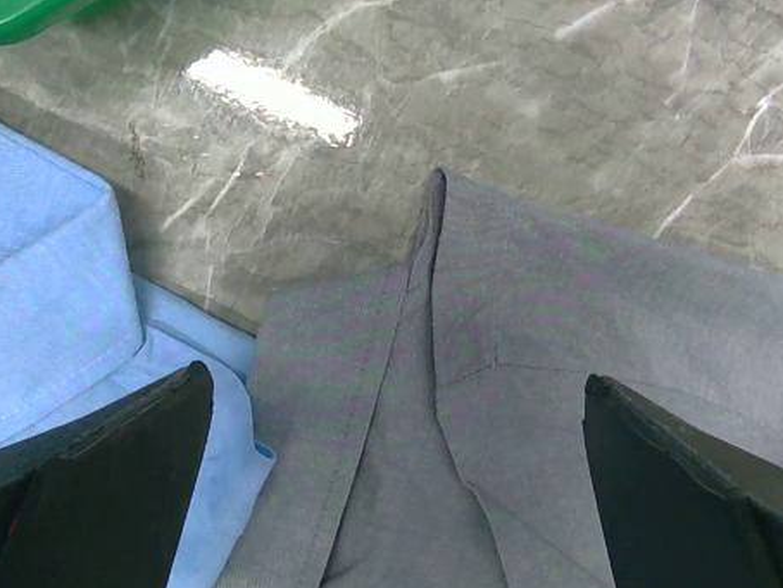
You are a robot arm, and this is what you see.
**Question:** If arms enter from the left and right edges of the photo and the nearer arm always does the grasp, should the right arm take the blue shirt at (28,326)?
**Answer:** No.

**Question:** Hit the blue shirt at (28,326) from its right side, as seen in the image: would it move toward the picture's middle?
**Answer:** No.

